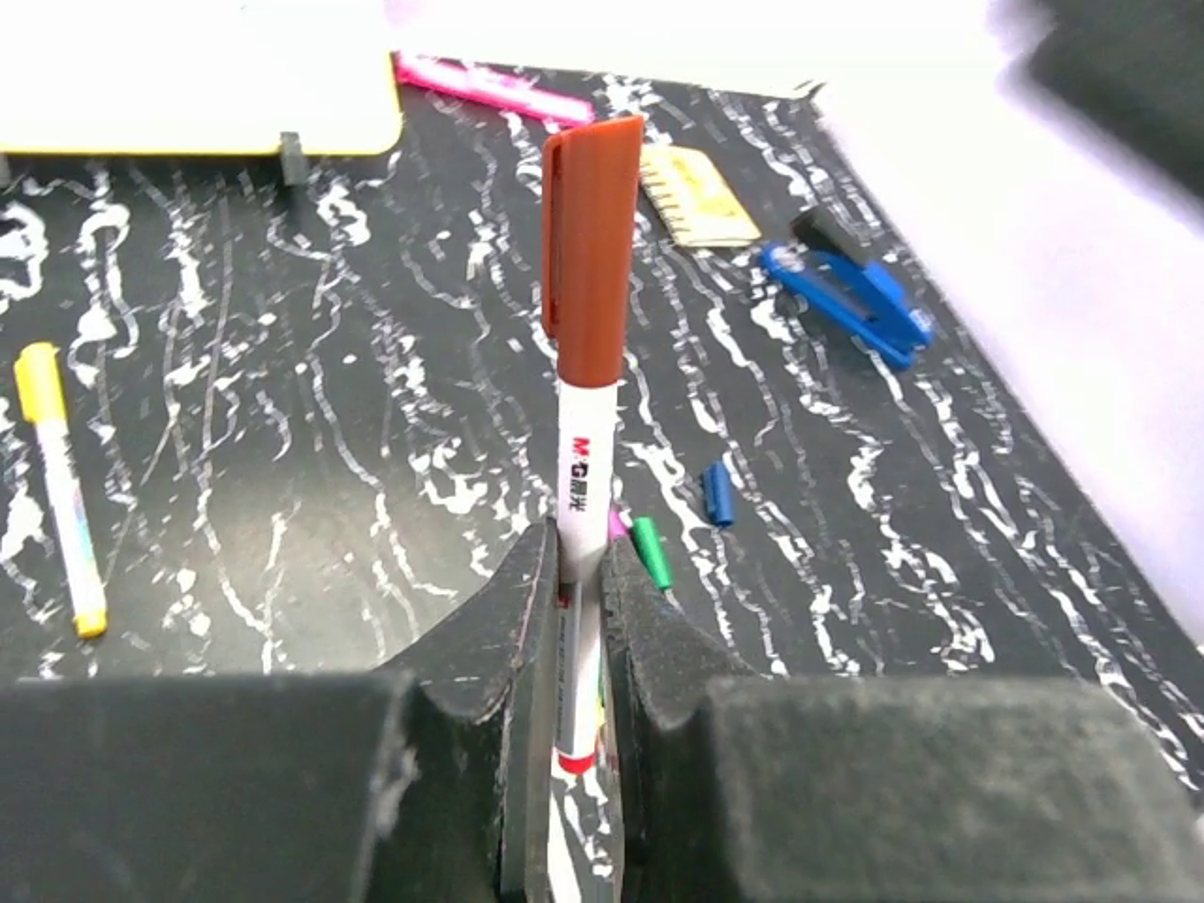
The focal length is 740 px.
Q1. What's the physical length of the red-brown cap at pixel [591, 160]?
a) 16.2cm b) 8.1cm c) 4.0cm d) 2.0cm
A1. c

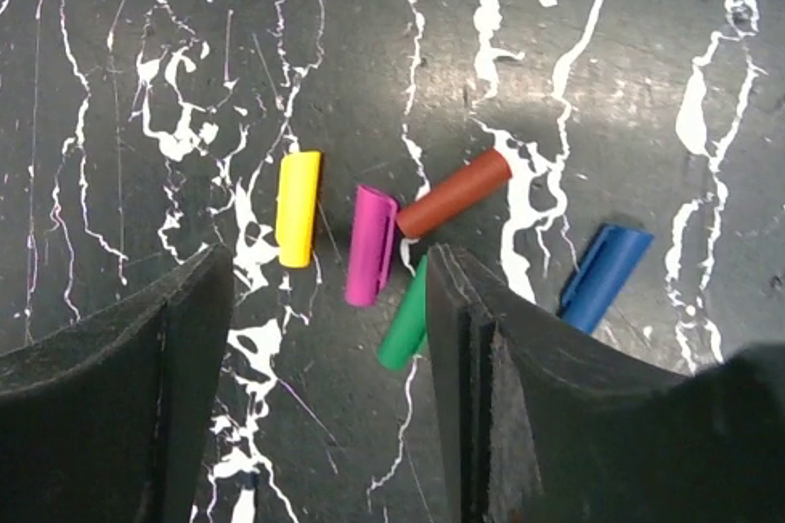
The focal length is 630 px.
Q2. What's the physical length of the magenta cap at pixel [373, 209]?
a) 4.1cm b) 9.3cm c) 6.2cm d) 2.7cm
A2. a

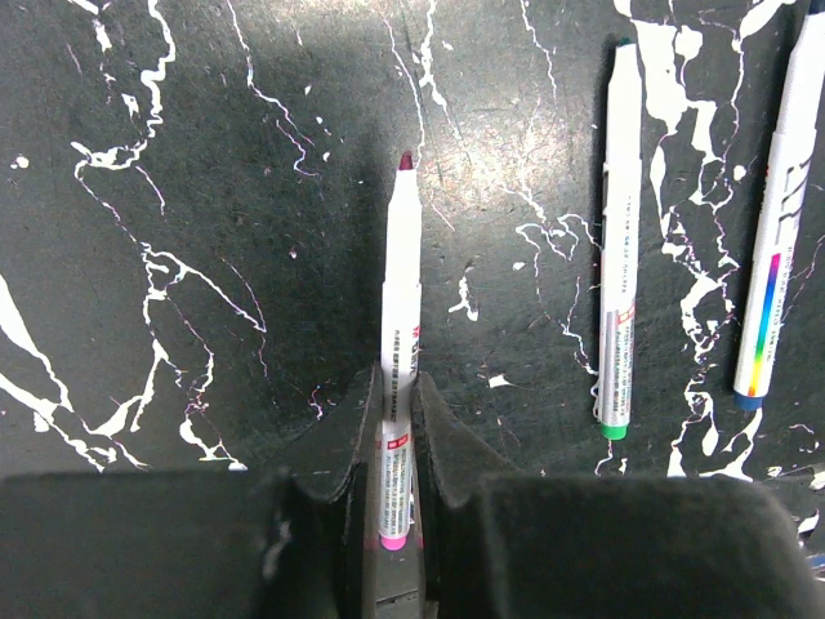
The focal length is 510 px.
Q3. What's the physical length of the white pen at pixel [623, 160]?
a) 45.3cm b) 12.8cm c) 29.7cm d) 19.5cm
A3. b

